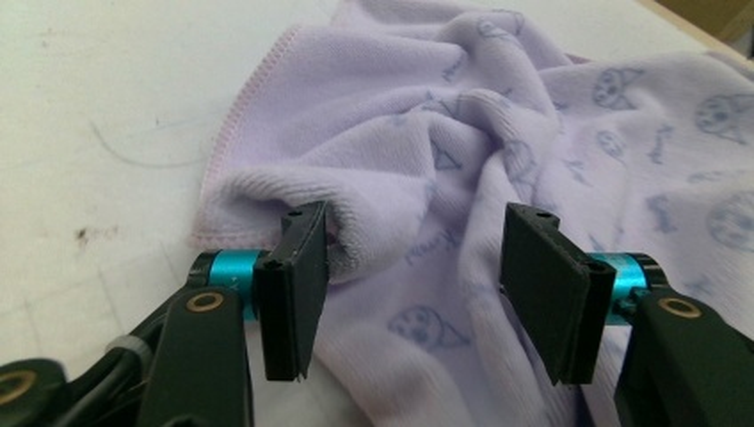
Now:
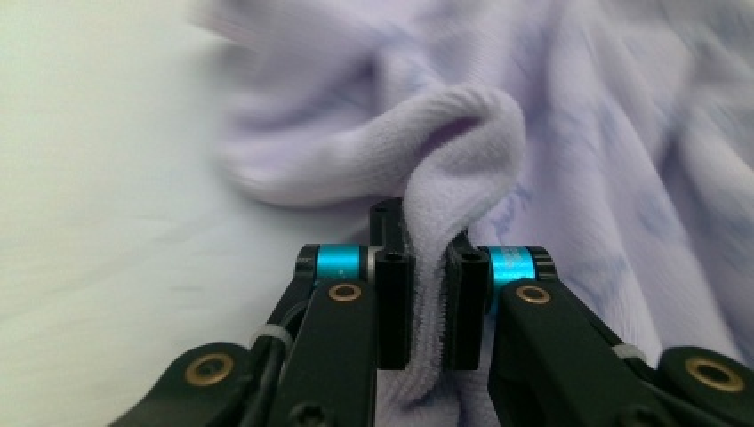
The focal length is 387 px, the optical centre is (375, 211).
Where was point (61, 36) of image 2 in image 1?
out of view
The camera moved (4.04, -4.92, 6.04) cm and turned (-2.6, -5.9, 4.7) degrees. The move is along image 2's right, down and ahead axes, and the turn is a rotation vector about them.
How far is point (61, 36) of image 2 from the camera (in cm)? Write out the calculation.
Match in image 1: out of view, so can't triangulate
Depth ≈ 16.7 cm
